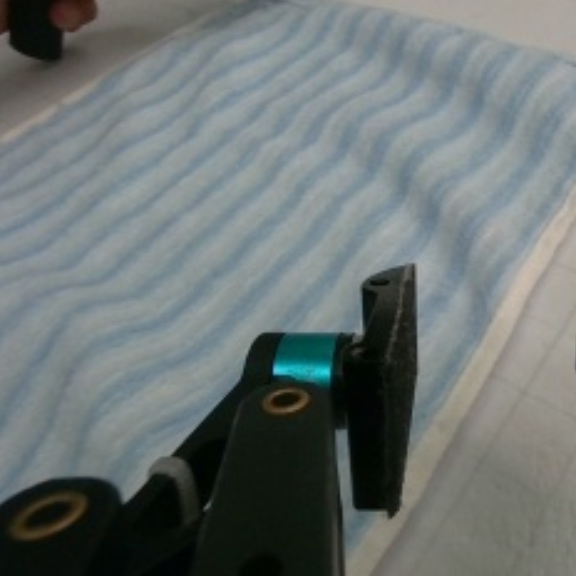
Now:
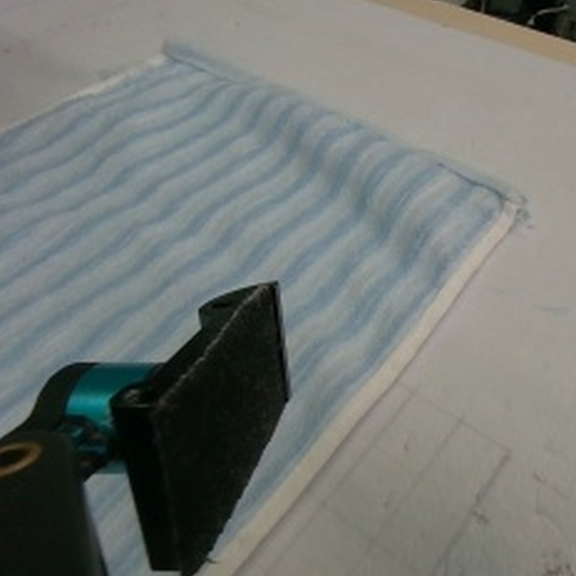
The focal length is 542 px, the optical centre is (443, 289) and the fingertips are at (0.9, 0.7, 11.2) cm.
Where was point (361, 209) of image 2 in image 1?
[479, 105]
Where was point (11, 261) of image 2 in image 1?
[144, 187]
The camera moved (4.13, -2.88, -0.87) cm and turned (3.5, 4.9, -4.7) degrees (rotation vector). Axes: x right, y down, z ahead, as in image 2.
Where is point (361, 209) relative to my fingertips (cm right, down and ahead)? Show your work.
Match in image 1: (479, 105)
Lens distortion: small
Corrected for the turn = (479, 105) rotated by (-3.5, -4.9, 4.7) degrees = (446, 143)
Parallax in x = 446 − 361 = 85 px
Pixels from centre = 446 − 443 = 3 px
Depth = (focal length × move right − pixels from centre × move ahead) / parallax = (542 × 4.13 − 3 × (-0.87)) / 85 = (2238.46 − (-2.61)) / 85 = 2241.07 / 85 = 26.4 cm
Right of the camera = (x − centre x) × depth / focal length = (361 − 443) × 26.4 / 542 = -4.0 cm
Down from the camera = (y − centre y) × depth / focal length = (209 − 289) × 26.4 / 542 = -3.9 cm
From the fingertips = (right, down, depth) − fingertips = (-4.0, -3.9, 26.4) − (0.9, 0.7, 11.2) = (-4.9, -4.6, 15.2) cm
Would closing now pinch that exact spot? no
